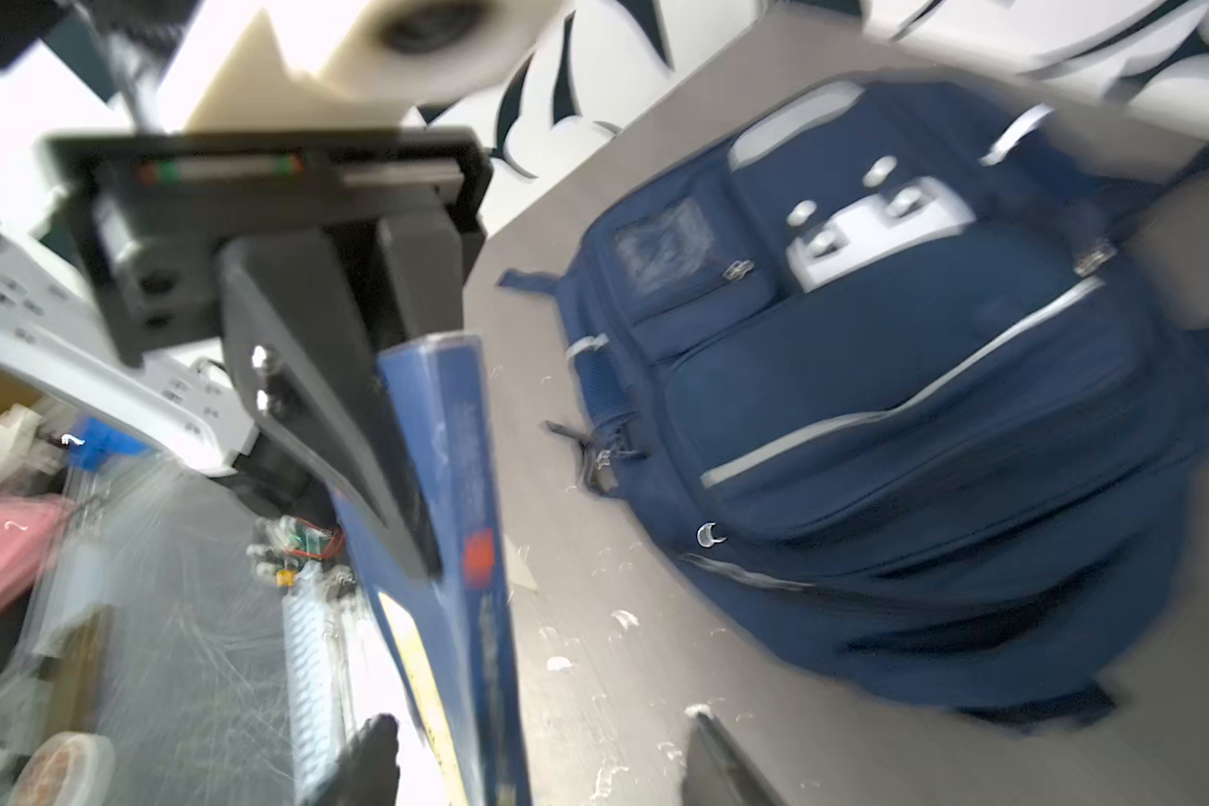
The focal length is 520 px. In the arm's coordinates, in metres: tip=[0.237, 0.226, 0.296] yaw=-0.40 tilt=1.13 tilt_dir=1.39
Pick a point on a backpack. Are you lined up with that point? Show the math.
Backpack: at (893, 380)
Going straight down, the gripper lands at: (743, 801)
Error right in the picture ≈ 0.138 m
Error up in the picture ≈ 0.192 m
Picture right, in the arm's axes = (cos(yaw), sin(yaw)) = (cos(-0.40), sin(-0.40)) = (0.921, -0.389)
Picture up, in the arm's axes = (-sin(yaw), cos(yaw)) = (0.389, 0.921)
Move = error right · picture right + error up · picture up = 0.138 · (0.921, -0.389) + 0.192 · (0.389, 0.921) = (0.202, 0.123) m
Goal = tip + move = (0.237, 0.226) + (0.202, 0.123) = (0.439, 0.349) m
Distance to move = √(0.202² + 0.123²) = 0.237 m
Lined up (within 0.02 m)? 0.237 ≥ 0.02, so no
